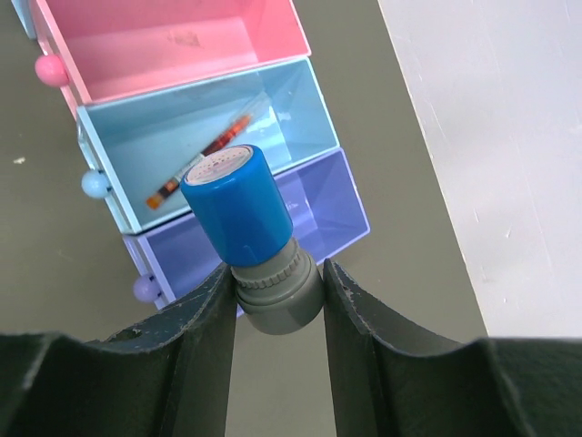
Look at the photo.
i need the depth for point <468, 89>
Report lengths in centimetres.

Maybe 38.3 centimetres.

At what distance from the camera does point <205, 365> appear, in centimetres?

I'd say 8.0 centimetres.

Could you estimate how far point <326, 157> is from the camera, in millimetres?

Somewhere near 275 millimetres.

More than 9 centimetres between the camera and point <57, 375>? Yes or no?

no

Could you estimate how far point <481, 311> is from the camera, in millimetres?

487 millimetres, roughly.

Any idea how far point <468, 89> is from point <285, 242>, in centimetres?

About 36.4 centimetres, straight-line.

